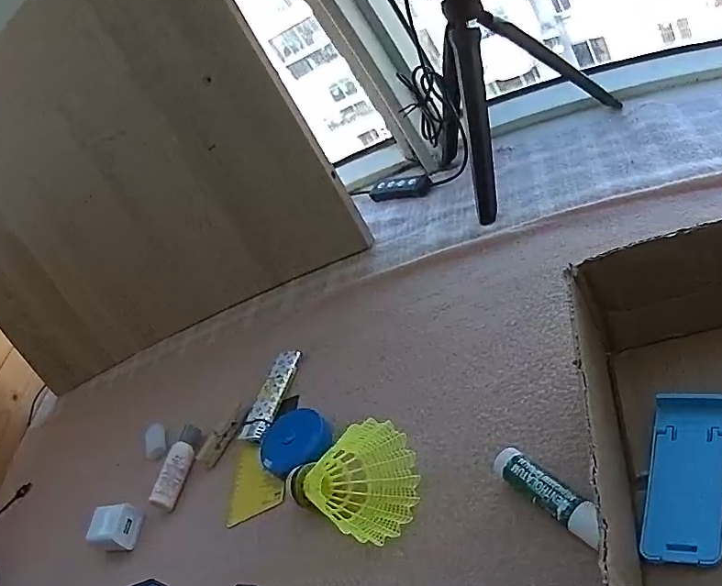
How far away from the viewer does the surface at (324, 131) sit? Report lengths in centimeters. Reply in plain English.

The estimated depth of the surface at (324, 131) from the camera is 62.1 cm.

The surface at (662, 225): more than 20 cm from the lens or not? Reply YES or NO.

YES

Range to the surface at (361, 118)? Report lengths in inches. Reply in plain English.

Relative to the camera, the surface at (361, 118) sits at a depth of 23.5 in.

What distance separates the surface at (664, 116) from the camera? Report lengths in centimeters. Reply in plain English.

The camera sees the surface at (664, 116) at a depth of 43.8 cm.

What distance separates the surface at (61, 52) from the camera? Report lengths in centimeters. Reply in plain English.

In this image, the depth of the surface at (61, 52) is roughly 46.7 cm.

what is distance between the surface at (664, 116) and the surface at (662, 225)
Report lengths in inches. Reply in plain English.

The 3D distance between the surface at (664, 116) and the surface at (662, 225) comes to 6.7 in.

